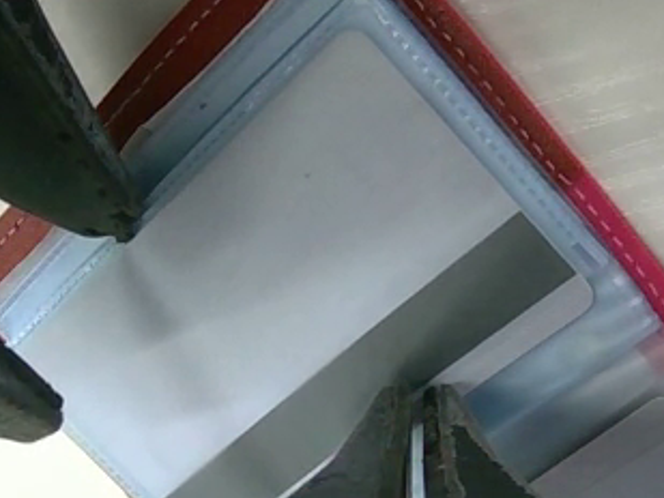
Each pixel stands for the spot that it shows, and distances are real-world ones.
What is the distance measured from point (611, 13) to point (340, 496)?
0.079 m

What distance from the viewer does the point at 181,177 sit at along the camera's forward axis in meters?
0.153

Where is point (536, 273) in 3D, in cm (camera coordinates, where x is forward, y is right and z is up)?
(13.8, 3.1, -0.4)

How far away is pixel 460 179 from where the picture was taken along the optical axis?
138 millimetres

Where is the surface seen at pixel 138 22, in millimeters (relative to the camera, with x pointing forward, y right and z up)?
(156, -31, 36)

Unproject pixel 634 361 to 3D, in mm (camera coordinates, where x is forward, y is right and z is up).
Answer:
(137, 46, -17)

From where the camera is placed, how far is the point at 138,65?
0.155 metres

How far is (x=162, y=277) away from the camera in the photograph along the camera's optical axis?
0.157 m

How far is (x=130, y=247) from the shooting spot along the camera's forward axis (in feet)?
0.518

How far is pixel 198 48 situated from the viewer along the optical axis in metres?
0.150

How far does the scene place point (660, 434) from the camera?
13.6cm

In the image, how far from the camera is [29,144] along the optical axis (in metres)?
0.135

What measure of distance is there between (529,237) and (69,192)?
6.9 cm

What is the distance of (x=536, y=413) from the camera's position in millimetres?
143

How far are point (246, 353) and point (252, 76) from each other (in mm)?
45
